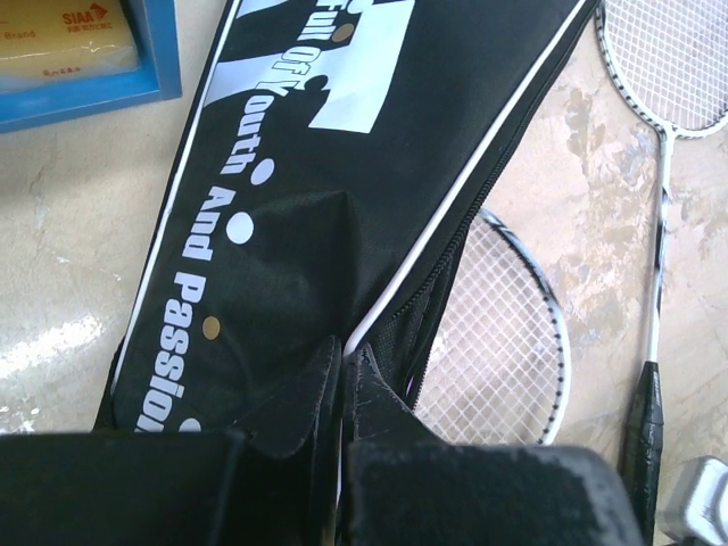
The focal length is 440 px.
From the camera's point of view, which is nearer: the point at (139, 516) or the point at (35, 142)? point at (139, 516)
How far is the point at (603, 429) from me, looking through this camera, in centimeters? Digits only. 35.9
Determine whether the point at (645, 84) is positioned farther from the camera than the point at (505, 101). (yes/no) Yes
